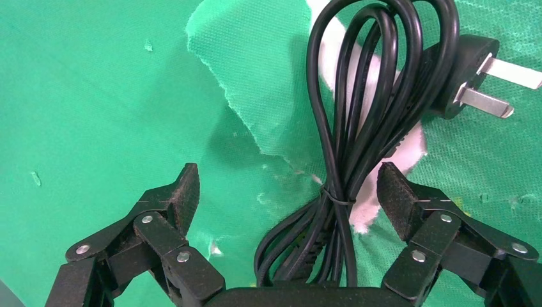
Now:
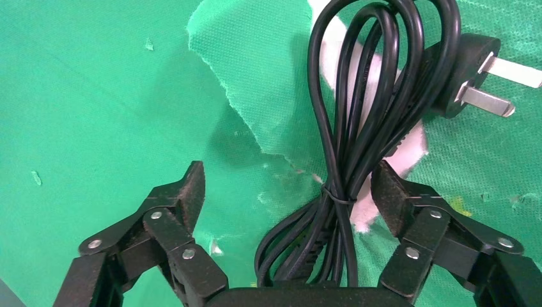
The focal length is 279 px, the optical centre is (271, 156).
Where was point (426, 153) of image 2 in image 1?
[425, 154]
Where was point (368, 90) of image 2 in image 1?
[367, 91]
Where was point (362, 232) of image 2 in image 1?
[361, 233]
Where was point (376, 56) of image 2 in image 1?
[375, 57]
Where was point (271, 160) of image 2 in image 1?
[271, 161]
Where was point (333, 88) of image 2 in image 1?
[332, 89]
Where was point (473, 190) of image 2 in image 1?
[472, 191]
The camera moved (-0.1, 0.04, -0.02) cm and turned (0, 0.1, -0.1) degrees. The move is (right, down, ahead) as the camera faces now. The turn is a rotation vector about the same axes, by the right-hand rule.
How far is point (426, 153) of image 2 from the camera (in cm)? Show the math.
Same point in image 1: (425, 154)
Lens distortion: small
Corrected for the turn = (425, 154) rotated by (0, -0.1, 0.1) degrees = (424, 154)
Parallax in x = 424 - 426 = -2 px, too small to triangulate
Estimated depth ≈ 15.1 cm
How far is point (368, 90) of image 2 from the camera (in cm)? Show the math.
Same point in image 1: (367, 91)
Lens distortion: small
Corrected for the turn = (367, 91) rotated by (0, -0.1, 0.1) degrees = (367, 91)
Parallax in x = 367 - 368 = -1 px, too small to triangulate
Estimated depth ≈ 14.4 cm
